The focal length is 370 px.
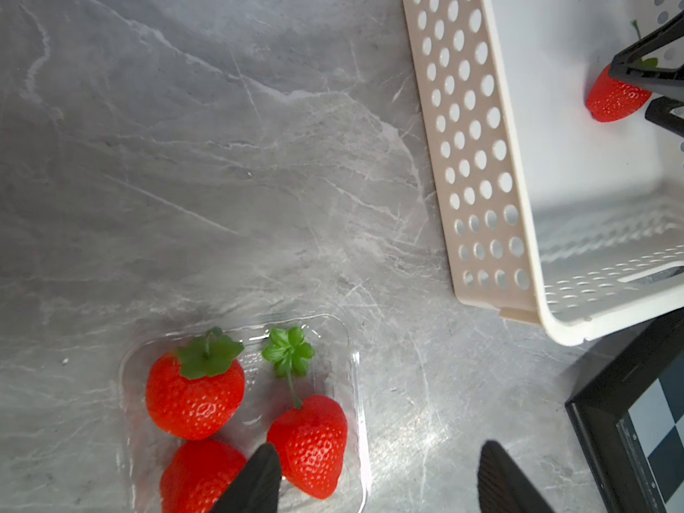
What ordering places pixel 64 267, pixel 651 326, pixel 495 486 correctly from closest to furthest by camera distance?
1. pixel 495 486
2. pixel 64 267
3. pixel 651 326

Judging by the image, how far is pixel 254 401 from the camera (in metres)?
0.20

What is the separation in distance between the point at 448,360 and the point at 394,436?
5.5cm

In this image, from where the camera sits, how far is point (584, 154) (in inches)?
10.66

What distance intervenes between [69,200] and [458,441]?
0.24 meters

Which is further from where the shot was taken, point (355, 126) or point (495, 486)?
point (355, 126)

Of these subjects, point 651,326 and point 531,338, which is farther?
point 651,326

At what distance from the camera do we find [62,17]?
18.7cm

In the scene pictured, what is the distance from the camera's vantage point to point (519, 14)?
0.855 ft

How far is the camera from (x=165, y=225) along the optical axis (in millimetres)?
192

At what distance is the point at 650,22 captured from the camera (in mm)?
282

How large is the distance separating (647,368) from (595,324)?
5.50 inches

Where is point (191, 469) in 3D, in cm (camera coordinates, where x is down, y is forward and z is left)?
(8.6, 16.8, 6.4)

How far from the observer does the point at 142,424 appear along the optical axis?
0.609 feet

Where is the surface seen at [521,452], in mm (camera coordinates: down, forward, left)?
(126, 239, -124)

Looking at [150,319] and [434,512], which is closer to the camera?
[150,319]

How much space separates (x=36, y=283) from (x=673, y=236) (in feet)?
1.42

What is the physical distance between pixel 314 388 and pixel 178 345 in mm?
72

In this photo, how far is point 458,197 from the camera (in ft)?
0.68

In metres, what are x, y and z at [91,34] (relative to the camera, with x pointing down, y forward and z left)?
(-0.099, 0.189, 0.117)

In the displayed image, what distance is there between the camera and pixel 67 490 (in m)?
0.18

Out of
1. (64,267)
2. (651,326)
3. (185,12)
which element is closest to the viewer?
(64,267)

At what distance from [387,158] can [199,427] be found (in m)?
0.17
